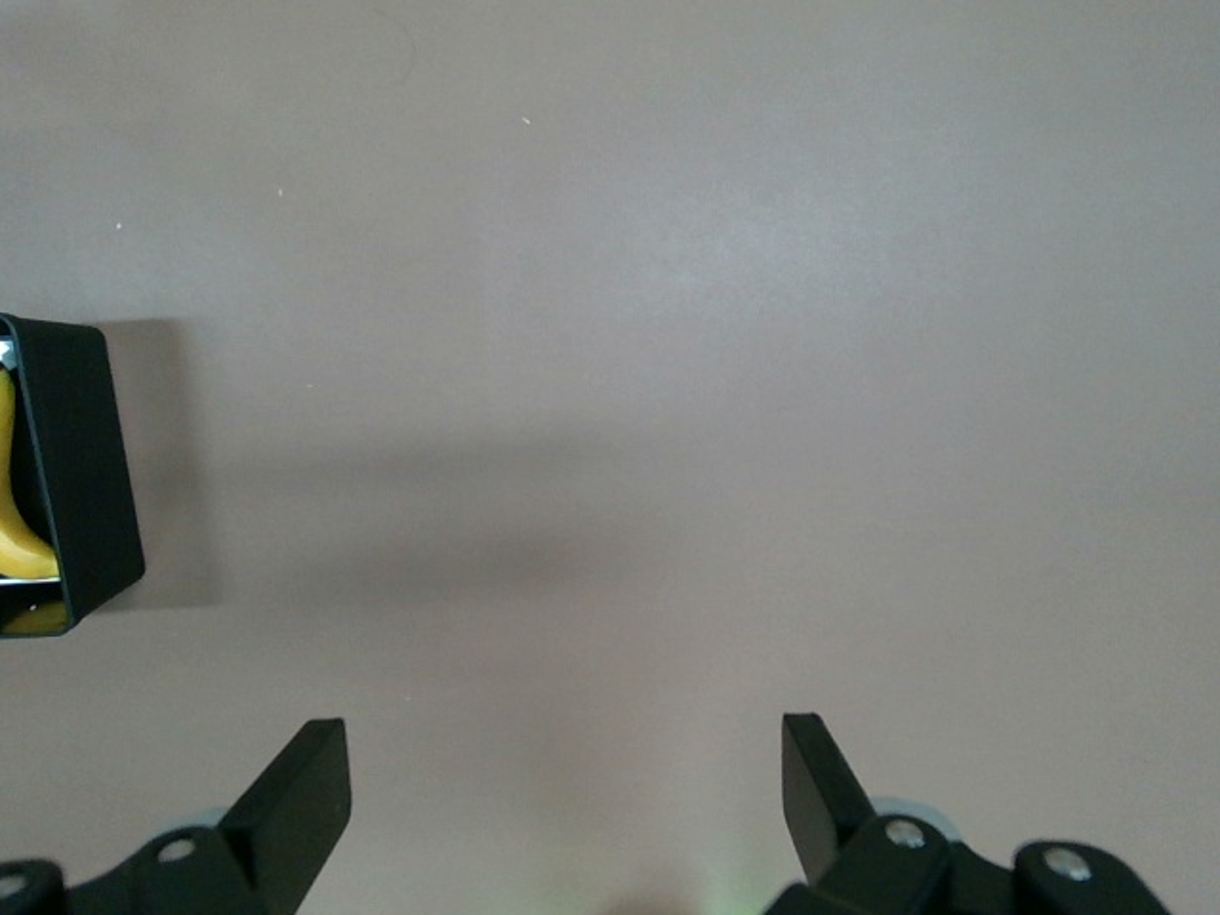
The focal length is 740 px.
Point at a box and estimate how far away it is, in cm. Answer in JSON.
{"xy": [86, 458], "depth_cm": 57.4}
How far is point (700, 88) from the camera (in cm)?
57.1
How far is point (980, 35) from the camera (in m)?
0.559
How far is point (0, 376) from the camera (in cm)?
56.6
